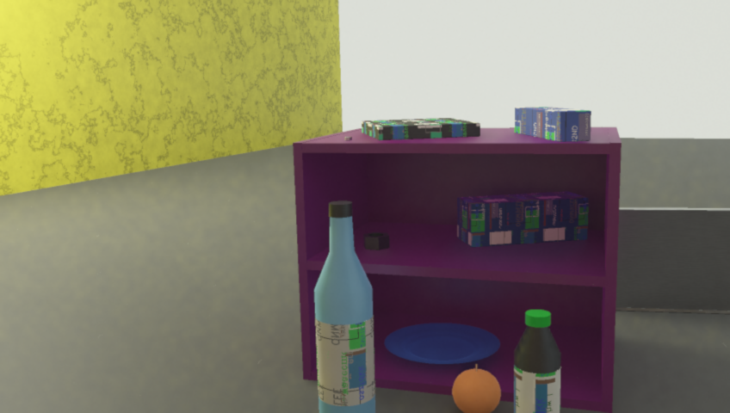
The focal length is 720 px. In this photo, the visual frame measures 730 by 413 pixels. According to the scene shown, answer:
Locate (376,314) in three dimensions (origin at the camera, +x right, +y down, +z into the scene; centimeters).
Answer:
(2.2, 20.7, 138.0)

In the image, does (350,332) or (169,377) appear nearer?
(350,332)

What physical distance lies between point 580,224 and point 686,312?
1.265ft

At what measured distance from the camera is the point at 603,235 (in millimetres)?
1201

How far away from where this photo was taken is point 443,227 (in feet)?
4.261

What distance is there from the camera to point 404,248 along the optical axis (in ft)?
3.763

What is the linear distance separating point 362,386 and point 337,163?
1.335 ft

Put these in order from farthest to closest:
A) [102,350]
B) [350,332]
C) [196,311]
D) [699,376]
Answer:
[196,311], [102,350], [699,376], [350,332]

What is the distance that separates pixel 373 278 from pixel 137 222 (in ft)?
4.412

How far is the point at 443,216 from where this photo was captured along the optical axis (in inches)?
52.11

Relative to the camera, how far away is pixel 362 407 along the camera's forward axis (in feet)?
3.090

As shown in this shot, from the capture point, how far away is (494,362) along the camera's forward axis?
3.708 feet

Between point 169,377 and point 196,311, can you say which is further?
point 196,311

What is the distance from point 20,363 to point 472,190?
2.736 feet

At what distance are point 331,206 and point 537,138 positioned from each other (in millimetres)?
316

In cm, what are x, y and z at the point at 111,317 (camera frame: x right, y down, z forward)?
(-51.1, 22.3, 145.3)

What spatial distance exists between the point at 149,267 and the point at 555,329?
1062 millimetres

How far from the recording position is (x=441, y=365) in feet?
3.694

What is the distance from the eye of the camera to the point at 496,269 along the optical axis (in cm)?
100.3

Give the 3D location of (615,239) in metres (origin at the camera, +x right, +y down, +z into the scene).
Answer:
(0.327, 0.043, 0.941)

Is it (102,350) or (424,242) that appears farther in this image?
(102,350)

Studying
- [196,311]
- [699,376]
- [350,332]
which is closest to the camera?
[350,332]

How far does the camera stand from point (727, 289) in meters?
1.348
